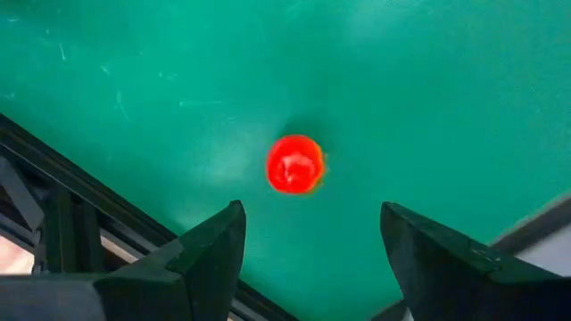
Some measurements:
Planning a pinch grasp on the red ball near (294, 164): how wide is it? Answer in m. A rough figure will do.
0.03
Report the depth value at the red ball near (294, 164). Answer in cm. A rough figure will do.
15
